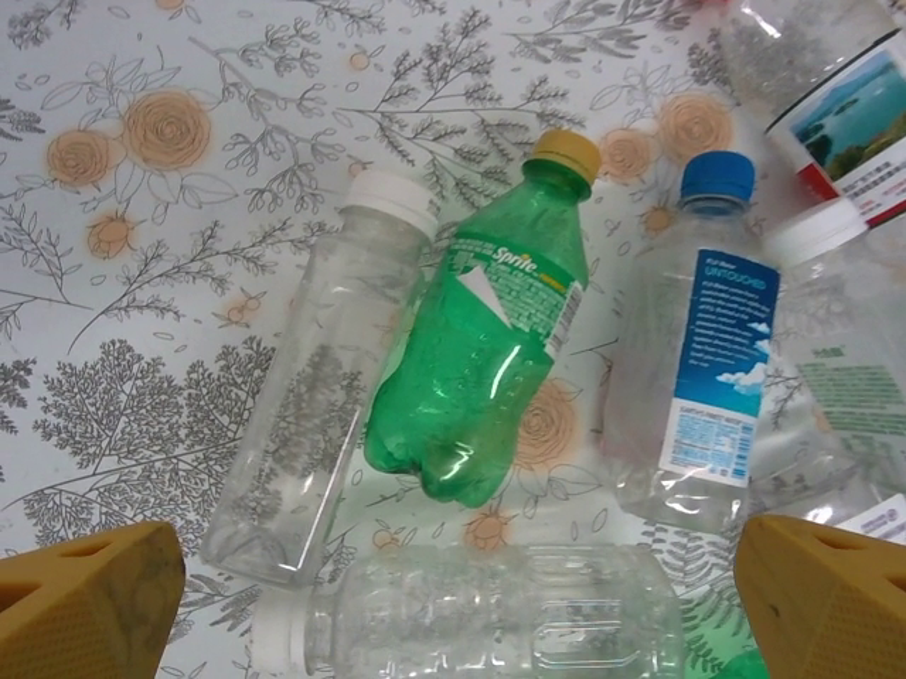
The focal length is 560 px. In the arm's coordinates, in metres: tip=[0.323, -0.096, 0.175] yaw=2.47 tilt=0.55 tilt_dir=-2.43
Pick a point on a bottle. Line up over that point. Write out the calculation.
Bottle: at (499, 307)
Going straight down, the gripper lands at: (425, 464)
Offset right in the picture ≈ 0.029 m
Offset up in the picture ≈ 0.057 m
Picture right, in the arm's axes = (cos(yaw), sin(yaw)) = (cos(2.47), sin(2.47)) = (-0.783, 0.622)
Picture up, in the arm's axes = (-sin(yaw), cos(yaw)) = (-0.622, -0.783)
Move = offset right × picture right + offset up × picture up = 0.029 × (-0.783, 0.622) + 0.057 × (-0.622, -0.783) = (-0.058, -0.027) m
Target = tip + move = (0.323, -0.096) + (-0.058, -0.027) = (0.265, -0.123) m
Length of the move = √((-0.058)² + (-0.027)²) = 0.064 m
Lined up before moving (within 0.02 m)? 0.064 ≥ 0.02, so no
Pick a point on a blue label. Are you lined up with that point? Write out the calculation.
Blue label: at (725, 354)
Going straight down, the gripper lands at: (425, 464)
Offset right in the picture ≈ 0.119 m
Offset up in the picture ≈ 0.038 m
Picture right, in the arm's axes = (cos(yaw), sin(yaw)) = (cos(2.47), sin(2.47)) = (-0.783, 0.622)
Picture up, in the arm's axes = (-sin(yaw), cos(yaw)) = (-0.622, -0.783)
Move = offset right × picture right + offset up × picture up = 0.119 × (-0.783, 0.622) + 0.038 × (-0.622, -0.783) = (-0.117, 0.044) m
Target = tip + move = (0.323, -0.096) + (-0.117, 0.044) = (0.206, -0.052) m
Length of the move = √((-0.117)² + 0.044²) = 0.125 m
Lined up (within 0.02 m)? 0.125 ≥ 0.02, so no
